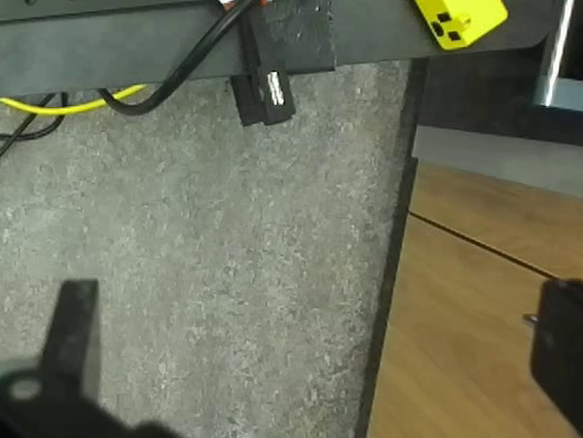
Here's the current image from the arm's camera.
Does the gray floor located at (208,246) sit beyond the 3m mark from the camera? No
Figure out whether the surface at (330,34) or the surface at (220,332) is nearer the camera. surface at (330,34)
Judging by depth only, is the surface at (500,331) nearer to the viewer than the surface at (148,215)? Yes
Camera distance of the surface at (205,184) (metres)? 1.30
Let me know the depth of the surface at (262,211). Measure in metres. 1.31
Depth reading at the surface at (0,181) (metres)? 1.25
